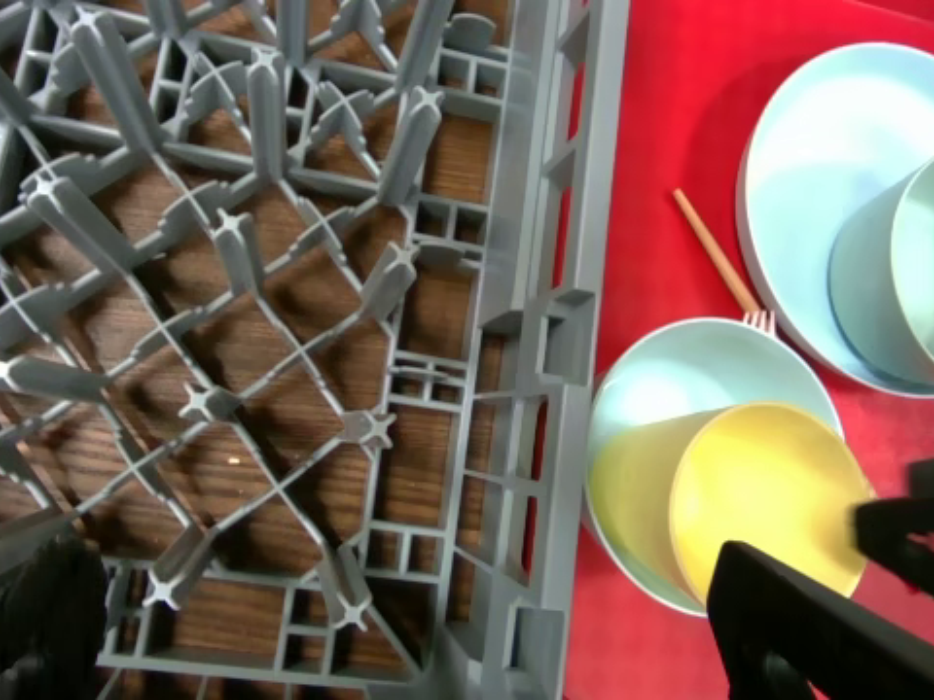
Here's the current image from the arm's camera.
* **Up or down in image to aim the jaws at the mint plate @ (837, 158):** Up
* **forward end effector travel left to the mint plate @ (837, 158):** 275 mm
* **the mint plate @ (837, 158) left-right offset from the fingertips:** 230 mm right
